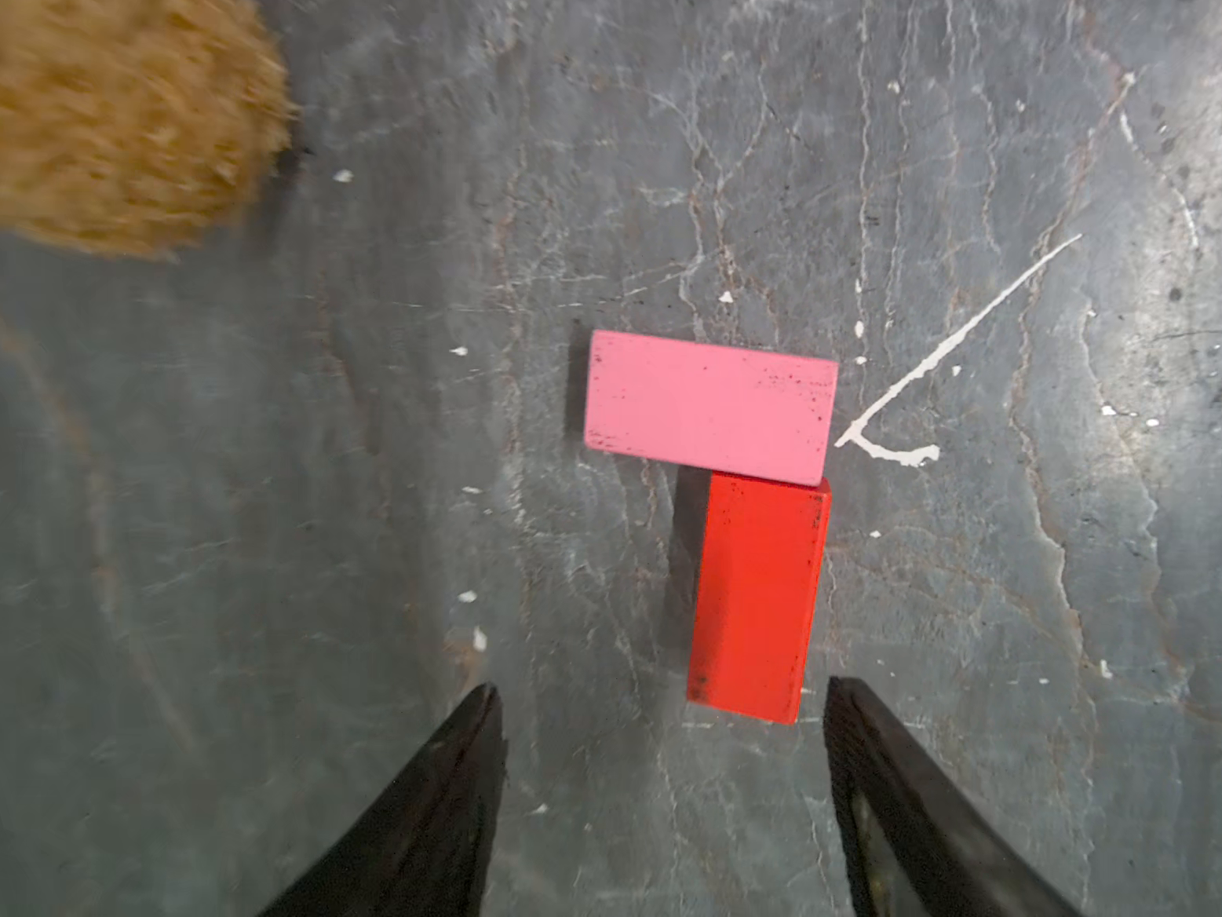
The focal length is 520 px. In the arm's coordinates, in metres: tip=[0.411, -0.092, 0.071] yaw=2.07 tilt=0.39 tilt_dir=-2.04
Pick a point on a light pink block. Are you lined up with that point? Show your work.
Light pink block: pixel (709, 405)
Where the gripper would land: (705, 606)
Error right in the image ≈ 0.002 m
Error up in the image ≈ 0.049 m
Image right, in the arm's axes = (cos(yaw), sin(yaw)) = (cos(2.07), sin(2.07)) = (-0.479, 0.878)
Image up, in the arm's axes = (-sin(yaw), cos(yaw)) = (-0.878, -0.479)
Move = error right × image right + error up × image up = 0.002 × (-0.479, 0.878) + 0.049 × (-0.878, -0.479) = (-0.044, -0.022) m
Target = tip + move = (0.411, -0.092) + (-0.044, -0.022) = (0.367, -0.114) m
Length of the move = √((-0.044)² + (-0.022)²) = 0.049 m
Lined up (within 0.02 m)? 0.049 ≥ 0.02, so no
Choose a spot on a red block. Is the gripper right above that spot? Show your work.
Red block: pixel (760, 598)
Where the gripper would land: (705, 606)
Error right in the image ≈ 0.014 m
Error up in the image ≈ 0.004 m
Image right, in the arm's axes = (cos(yaw), sin(yaw)) = (cos(2.07), sin(2.07)) = (-0.479, 0.878)
Image up, in the arm's axes = (-sin(yaw), cos(yaw)) = (-0.878, -0.479)
Move = error right × image right + error up × image up = 0.014 × (-0.479, 0.878) + 0.004 × (-0.878, -0.479) = (-0.010, 0.010) m
Target = tip + move = (0.411, -0.092) + (-0.010, 0.010) = (0.401, -0.082) m
Length of the move = √((-0.010)² + 0.010²) = 0.014 m
Lined up (within 0.02 m)? 0.014 < 0.02, so yes
